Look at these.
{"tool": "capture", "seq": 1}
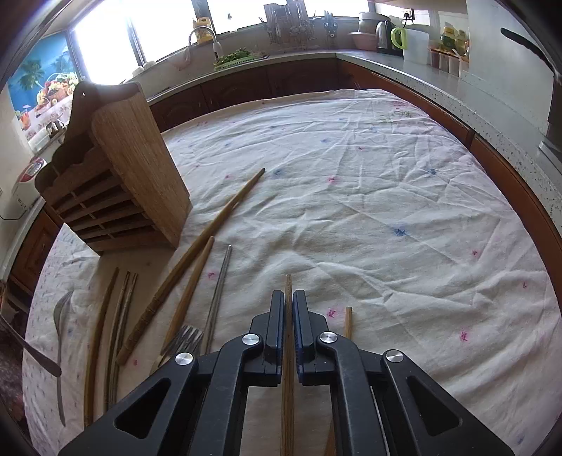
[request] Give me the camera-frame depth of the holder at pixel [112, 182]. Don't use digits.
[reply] Eleven centimetres.
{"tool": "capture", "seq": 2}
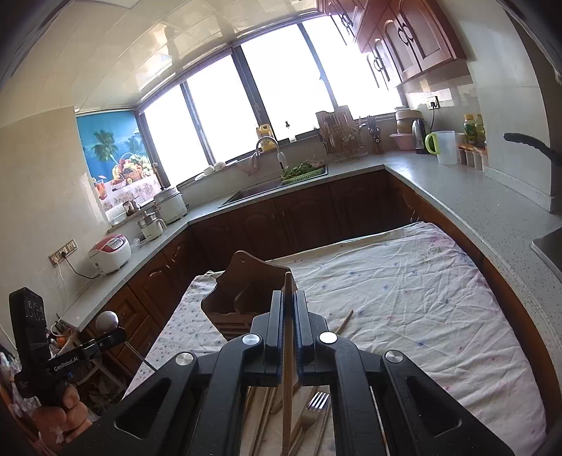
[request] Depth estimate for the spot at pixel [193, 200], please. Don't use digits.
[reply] Two hundred seven centimetres.
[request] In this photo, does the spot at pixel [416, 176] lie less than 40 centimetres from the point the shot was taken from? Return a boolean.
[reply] False
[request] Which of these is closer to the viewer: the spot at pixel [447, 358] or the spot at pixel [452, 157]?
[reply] The spot at pixel [447, 358].
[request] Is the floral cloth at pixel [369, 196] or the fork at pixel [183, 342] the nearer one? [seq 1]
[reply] The fork.
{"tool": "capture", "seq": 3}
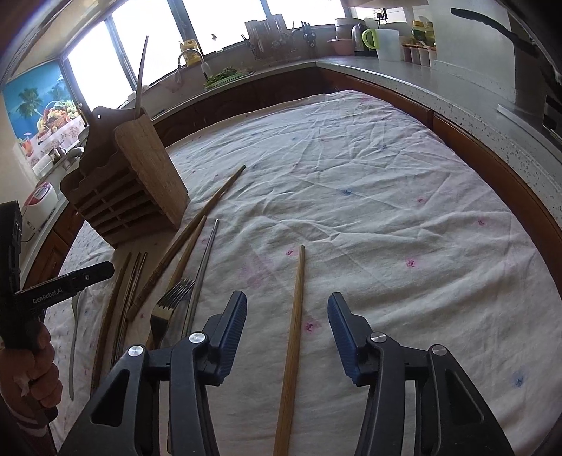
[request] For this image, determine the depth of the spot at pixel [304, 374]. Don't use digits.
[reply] Eleven centimetres.
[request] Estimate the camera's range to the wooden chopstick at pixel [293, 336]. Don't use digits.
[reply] Thirteen centimetres.
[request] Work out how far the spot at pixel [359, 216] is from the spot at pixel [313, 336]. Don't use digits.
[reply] Ten centimetres.
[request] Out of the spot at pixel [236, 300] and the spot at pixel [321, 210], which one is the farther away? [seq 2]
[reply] The spot at pixel [321, 210].
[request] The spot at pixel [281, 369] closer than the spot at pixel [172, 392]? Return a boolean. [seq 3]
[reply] False
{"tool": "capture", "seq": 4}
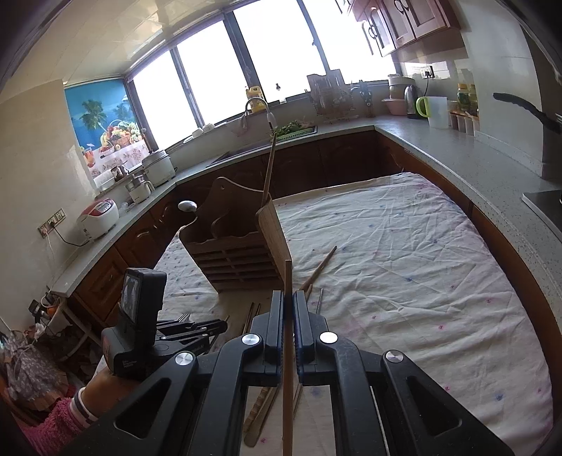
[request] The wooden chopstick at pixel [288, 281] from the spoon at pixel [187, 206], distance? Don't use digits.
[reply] Twenty-nine centimetres.
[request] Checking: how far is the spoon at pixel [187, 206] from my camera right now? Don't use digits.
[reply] Thirty-five centimetres.
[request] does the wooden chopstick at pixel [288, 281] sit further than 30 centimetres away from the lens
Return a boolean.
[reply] False
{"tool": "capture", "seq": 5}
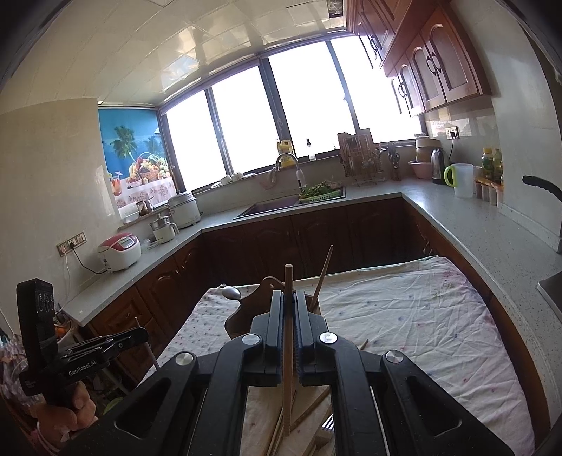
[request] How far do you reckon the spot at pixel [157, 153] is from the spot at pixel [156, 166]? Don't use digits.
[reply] Seventeen centimetres.
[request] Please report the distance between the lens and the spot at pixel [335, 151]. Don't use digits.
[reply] One hundred seventy-two centimetres.
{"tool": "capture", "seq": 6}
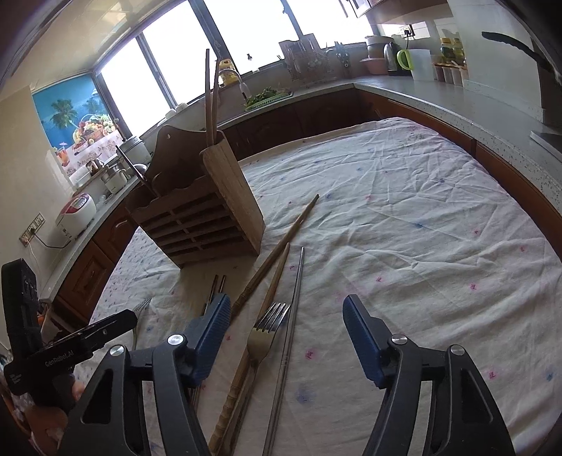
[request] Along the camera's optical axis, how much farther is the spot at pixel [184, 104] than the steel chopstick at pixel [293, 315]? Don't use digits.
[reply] One hundred thirty-two centimetres.
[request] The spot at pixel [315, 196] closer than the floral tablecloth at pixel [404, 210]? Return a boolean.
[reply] False
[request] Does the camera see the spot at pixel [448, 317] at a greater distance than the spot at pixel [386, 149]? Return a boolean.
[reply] False
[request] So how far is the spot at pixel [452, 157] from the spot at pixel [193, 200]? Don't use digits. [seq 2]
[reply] Two hundred eighteen centimetres.
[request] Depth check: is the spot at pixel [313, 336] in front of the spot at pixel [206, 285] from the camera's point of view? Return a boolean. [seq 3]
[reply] True
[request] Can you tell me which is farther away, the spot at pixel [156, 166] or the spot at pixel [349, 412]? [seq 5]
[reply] The spot at pixel [156, 166].
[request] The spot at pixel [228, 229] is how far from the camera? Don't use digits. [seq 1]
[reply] Eighteen centimetres.
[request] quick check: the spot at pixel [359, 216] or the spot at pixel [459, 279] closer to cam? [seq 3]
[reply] The spot at pixel [459, 279].
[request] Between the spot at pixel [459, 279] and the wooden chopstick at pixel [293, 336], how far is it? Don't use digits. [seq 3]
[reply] Twelve centimetres.
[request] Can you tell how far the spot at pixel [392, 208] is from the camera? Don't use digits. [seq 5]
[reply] One hundred seventeen centimetres.
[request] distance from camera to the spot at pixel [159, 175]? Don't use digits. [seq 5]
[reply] One hundred ninety-seven centimetres.
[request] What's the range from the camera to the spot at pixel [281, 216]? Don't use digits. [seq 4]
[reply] Fifty-four centimetres.
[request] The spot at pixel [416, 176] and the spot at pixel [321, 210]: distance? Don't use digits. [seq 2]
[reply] Sixty-five centimetres.
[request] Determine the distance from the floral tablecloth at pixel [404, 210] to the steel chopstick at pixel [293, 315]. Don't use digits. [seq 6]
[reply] Seventeen centimetres.
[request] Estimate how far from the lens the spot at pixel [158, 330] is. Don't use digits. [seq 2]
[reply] One hundred five centimetres.
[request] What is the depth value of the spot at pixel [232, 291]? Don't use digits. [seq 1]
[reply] Fourteen centimetres.
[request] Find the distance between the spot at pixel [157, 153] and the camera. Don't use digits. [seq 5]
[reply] One hundred ninety-four centimetres.
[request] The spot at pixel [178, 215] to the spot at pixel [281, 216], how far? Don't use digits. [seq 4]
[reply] One hundred twenty centimetres.
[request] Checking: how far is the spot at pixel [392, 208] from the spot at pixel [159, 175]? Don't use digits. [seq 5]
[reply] Two hundred twenty-one centimetres.
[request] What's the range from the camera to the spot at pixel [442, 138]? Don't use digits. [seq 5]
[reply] One hundred twenty-one centimetres.
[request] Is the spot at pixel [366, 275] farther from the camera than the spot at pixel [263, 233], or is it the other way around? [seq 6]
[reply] The spot at pixel [263, 233].
